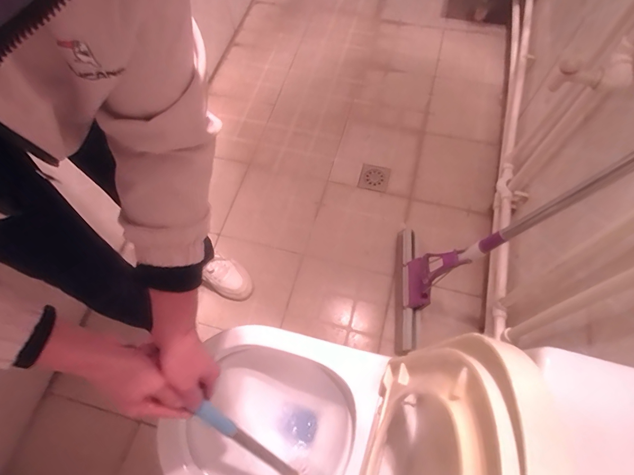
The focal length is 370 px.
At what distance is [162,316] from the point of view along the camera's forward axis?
1.436ft

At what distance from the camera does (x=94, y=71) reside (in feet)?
0.852

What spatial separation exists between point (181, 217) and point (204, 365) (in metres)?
0.190

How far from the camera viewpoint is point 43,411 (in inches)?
41.40

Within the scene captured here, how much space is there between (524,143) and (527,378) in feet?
3.379

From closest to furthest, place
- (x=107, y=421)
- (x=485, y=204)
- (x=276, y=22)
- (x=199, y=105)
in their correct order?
1. (x=199, y=105)
2. (x=107, y=421)
3. (x=485, y=204)
4. (x=276, y=22)

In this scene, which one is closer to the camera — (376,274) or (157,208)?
(157,208)

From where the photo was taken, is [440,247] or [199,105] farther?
[440,247]

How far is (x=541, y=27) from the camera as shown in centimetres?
127.1

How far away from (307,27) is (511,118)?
3.281 ft

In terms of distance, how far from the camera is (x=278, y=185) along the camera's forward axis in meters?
1.333

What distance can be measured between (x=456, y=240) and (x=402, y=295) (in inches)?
9.94

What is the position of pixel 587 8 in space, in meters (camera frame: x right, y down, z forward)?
(0.749, -0.633, 1.024)

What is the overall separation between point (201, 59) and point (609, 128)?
2.823 ft

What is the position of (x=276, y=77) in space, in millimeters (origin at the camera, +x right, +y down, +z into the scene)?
(-171, -685, 1600)

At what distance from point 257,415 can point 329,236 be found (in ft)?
1.993

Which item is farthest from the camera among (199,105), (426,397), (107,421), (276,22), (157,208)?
(276,22)

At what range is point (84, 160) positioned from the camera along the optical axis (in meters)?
0.694

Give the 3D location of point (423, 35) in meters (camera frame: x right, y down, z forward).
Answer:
(0.456, -0.863, 1.593)

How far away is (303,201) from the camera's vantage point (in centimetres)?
130.2

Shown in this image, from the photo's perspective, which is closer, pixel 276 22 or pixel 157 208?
pixel 157 208

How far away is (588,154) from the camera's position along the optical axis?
852 millimetres

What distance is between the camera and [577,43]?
1.086 metres
